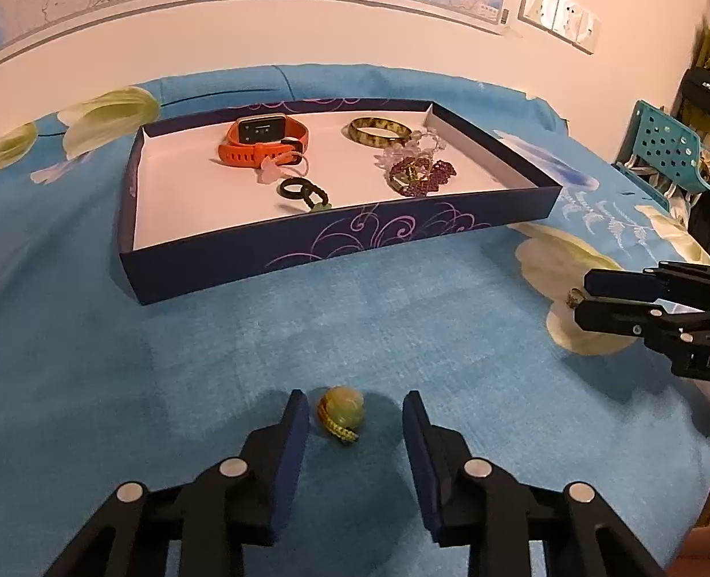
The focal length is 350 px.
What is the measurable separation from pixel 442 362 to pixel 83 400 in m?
0.16

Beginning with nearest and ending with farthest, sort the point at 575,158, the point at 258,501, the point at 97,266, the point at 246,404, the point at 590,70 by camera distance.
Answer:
the point at 258,501 < the point at 246,404 < the point at 97,266 < the point at 575,158 < the point at 590,70

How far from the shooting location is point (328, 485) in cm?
10.5

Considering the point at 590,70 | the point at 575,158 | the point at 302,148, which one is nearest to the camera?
the point at 302,148

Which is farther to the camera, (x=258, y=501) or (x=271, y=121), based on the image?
(x=271, y=121)

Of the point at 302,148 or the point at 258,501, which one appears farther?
the point at 302,148

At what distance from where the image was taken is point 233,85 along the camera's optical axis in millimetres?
332

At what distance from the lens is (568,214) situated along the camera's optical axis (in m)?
0.27

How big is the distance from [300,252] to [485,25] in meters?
0.51

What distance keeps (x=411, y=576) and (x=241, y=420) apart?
82mm

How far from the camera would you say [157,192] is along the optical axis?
21.0cm

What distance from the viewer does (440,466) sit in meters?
0.07

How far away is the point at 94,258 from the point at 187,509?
0.556ft

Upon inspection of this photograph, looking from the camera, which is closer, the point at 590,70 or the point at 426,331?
the point at 426,331

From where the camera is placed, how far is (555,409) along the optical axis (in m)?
0.14

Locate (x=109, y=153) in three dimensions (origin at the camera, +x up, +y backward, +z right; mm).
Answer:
(129, -249, -224)

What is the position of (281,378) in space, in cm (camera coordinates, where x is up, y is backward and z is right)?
(-3.5, -13.2, -2.9)

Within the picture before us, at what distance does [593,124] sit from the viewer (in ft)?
2.13

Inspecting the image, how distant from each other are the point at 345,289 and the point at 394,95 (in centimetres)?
36.4

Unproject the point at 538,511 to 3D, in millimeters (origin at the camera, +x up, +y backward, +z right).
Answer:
(-49, -59, 41)

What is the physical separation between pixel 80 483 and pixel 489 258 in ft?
0.78

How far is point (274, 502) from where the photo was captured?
0.06 m

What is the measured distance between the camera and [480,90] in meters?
0.47
